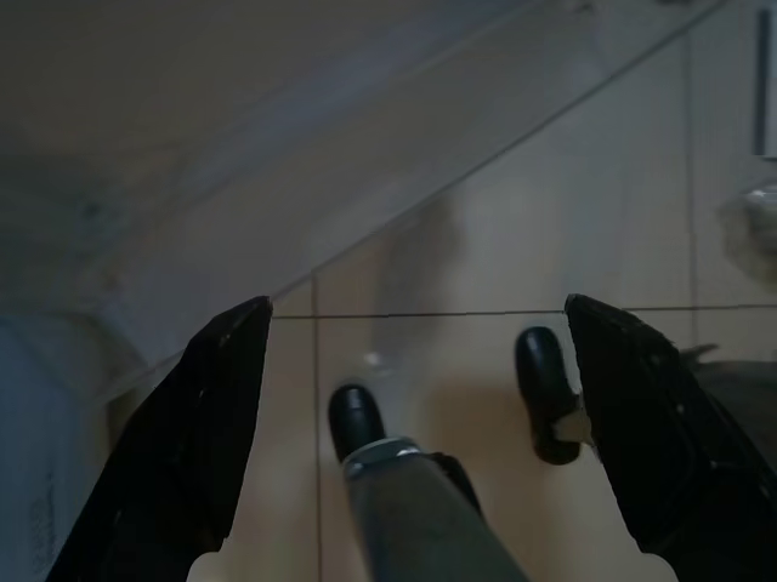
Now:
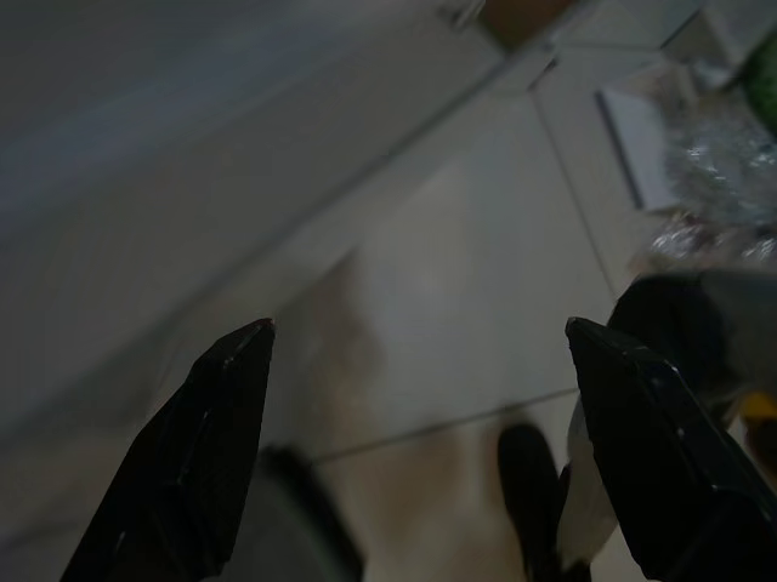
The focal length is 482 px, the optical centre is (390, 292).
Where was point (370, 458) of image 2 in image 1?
[434, 325]
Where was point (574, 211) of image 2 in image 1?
[681, 147]
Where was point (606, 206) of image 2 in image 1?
[718, 146]
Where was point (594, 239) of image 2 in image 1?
[692, 178]
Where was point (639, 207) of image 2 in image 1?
[757, 153]
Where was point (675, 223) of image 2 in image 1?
out of view
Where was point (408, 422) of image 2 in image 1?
[470, 304]
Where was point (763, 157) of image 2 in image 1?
out of view
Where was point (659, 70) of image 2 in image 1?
out of view
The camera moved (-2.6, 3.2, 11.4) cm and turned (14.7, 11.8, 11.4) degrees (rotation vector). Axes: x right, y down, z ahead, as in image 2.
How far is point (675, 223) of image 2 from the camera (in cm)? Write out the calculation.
Same point in image 1: out of view, so can't triangulate
Depth ≈ 71.5 cm
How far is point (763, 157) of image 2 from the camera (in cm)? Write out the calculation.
Same point in image 1: out of view, so can't triangulate
Depth ≈ 74.2 cm
